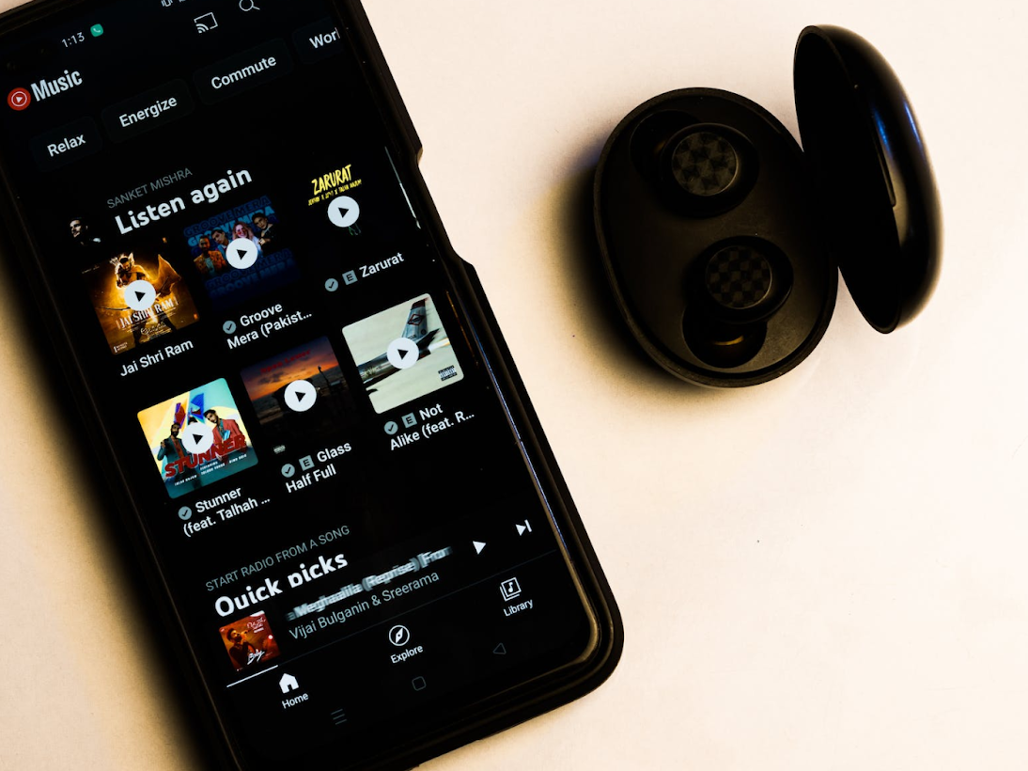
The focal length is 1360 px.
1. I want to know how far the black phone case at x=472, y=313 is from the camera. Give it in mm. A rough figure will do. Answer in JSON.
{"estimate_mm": 262}
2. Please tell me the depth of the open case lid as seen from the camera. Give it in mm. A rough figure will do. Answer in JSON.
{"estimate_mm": 251}
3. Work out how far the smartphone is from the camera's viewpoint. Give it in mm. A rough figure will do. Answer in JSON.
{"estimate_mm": 258}
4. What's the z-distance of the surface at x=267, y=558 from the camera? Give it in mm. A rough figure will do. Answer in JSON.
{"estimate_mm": 258}
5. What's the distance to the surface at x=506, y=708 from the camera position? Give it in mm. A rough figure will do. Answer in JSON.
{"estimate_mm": 260}
